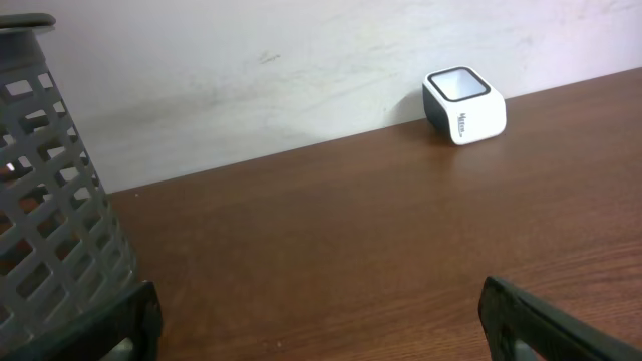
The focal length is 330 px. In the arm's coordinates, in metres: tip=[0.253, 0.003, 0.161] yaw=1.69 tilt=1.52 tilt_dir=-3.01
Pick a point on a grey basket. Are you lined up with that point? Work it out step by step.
Grey basket: pixel (67, 259)
Going straight down, the gripper lands: below the picture
Gap right in the picture ≈ -0.230 m
Gap up in the picture ≈ 0.134 m
Picture right, in the arm's axes = (cos(yaw), sin(yaw)) = (cos(1.69), sin(1.69)) = (-0.119, 0.993)
Picture up, in the arm's axes = (-sin(yaw), cos(yaw)) = (-0.993, -0.119)
Move = gap right × picture right + gap up × picture up = -0.230 × (-0.119, 0.993) + 0.134 × (-0.993, -0.119) = (-0.106, -0.244) m
Goal = tip + move = (0.253, 0.003) + (-0.106, -0.244) = (0.147, -0.241) m
Length of the move = √((-0.106)² + (-0.244)²) = 0.266 m
Lined up (within 0.02 m)? 0.266 ≥ 0.02, so no
